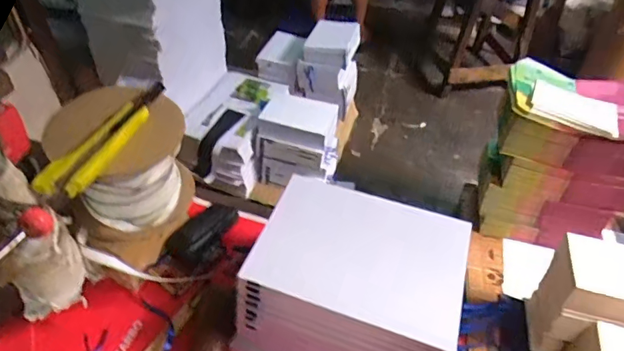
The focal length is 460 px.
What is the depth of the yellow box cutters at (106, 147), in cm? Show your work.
Opposite edges: (34, 191), (165, 88)
Actual span ≈ 17.7 cm
Apparent span = √((165 − 34)² + (191 − 88)²) = 167 px
Distance = focal length × actual span / apparent span = 460 × 17.7 / 167 = 48.8 cm
